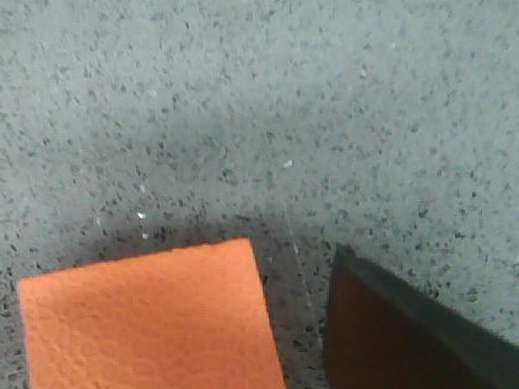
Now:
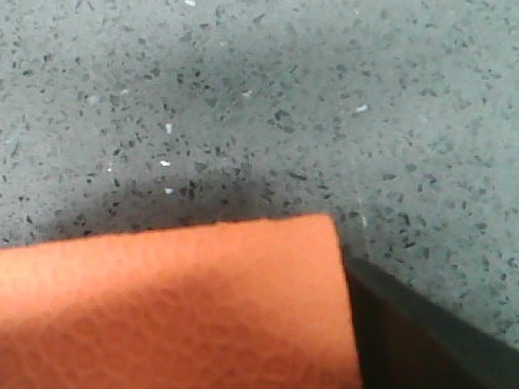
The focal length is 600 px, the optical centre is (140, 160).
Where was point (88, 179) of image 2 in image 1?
[83, 231]
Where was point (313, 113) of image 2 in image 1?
[251, 169]
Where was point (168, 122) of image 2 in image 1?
[141, 183]
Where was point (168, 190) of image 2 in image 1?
[145, 236]
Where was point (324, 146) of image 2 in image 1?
[261, 194]
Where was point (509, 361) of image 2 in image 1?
on the gripper
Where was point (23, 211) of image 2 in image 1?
[33, 260]
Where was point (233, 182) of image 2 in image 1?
[194, 226]
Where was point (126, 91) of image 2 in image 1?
[108, 162]
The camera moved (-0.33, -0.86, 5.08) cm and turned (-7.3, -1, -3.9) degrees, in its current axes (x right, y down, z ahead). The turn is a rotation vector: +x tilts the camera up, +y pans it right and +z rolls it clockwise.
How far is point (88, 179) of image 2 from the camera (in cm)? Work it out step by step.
Same point in image 1: (83, 231)
Lens distortion: small
Without the rotation = (83, 231) rotated by (7.3, 1, 3.9) degrees = (92, 151)
Parallax in y = 151 − 179 = -28 px
Pixels from centre = 151 − 160 = -9 px
Depth = (focal length × move down − pixels from centre × move ahead) / parallax = (600 × (-0.86) − (-9) × 5.08) / (-28) = (-516 − (-45.72)) / (-28) = -470.28 / (-28) = 16.8 cm
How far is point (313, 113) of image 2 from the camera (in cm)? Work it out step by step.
Same point in image 1: (251, 169)
Lens distortion: small
Without the rotation = (251, 169) rotated by (7.3, 1, 3.9) degrees = (264, 100)
Parallax in x = 264 − 313 = -49 px
Pixels from centre = 264 − 140 = 124 px
Depth = (focal length × move right − pixels from centre × move ahead) / parallax = (600 × (-0.33) − 124 × 5.08) / (-49) = (-198 − 629.92) / (-49) = -827.92 / (-49) = 16.9 cm
